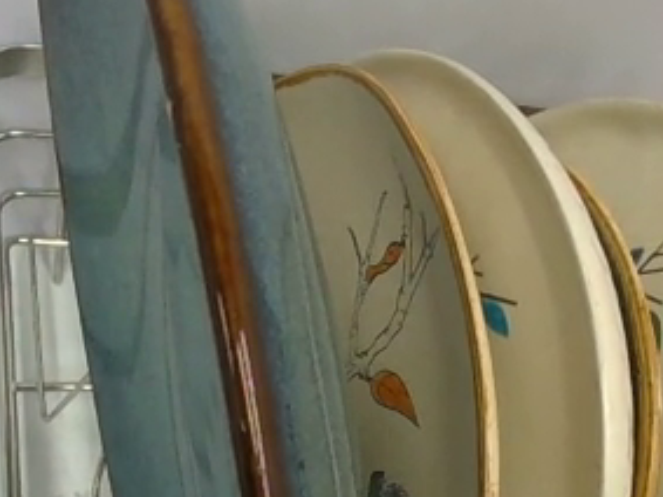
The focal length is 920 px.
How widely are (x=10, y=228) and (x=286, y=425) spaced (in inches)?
11.72

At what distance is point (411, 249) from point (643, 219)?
9.5cm

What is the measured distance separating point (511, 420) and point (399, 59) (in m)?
0.10

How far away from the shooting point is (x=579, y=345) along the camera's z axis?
0.603 feet

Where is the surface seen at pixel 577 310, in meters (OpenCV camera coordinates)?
(0.050, 0.013, 0.185)

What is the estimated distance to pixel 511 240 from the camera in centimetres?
20.3

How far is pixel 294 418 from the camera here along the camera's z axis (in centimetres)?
9.8

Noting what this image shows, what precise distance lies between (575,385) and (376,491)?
0.222 feet

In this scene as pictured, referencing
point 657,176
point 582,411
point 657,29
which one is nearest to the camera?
point 582,411

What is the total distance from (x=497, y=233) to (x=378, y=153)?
41 mm

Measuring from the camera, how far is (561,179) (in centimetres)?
19.9

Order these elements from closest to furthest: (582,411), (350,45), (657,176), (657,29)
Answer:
(582,411) → (657,176) → (350,45) → (657,29)

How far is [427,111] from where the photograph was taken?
0.23 metres

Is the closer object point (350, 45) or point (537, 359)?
point (537, 359)

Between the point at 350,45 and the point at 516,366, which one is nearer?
the point at 516,366

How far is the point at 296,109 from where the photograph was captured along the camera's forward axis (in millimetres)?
261

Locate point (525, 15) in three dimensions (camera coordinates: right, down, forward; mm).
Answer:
(70, -83, 343)

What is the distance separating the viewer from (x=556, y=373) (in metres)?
0.19

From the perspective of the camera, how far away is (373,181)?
0.24m

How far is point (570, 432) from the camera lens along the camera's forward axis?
0.18 metres

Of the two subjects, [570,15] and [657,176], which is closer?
[657,176]

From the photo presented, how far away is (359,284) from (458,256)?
2.16 inches

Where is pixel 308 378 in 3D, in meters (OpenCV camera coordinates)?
(-0.003, 0.015, 0.103)
